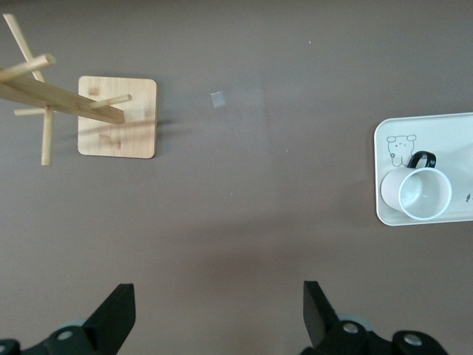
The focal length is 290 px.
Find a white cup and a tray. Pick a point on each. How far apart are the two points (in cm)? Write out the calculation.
White cup: pixel (419, 192), depth: about 59.0 cm
Tray: pixel (442, 134), depth: about 57.7 cm
Gap in the image plane: about 12.4 cm
Depth gap = 59.0 - 57.7 = 1.3 cm
Distance = sqrt(gap in the image plane^2 + depth gap^2) = sqrt(12.4^2 + 1.3^2) = 12.5 cm
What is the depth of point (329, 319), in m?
0.114
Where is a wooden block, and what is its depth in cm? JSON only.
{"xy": [131, 138], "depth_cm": 59.5}
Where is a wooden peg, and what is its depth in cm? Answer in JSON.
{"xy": [43, 61], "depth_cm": 26.0}
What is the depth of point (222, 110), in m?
0.589
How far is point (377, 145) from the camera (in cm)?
58.3
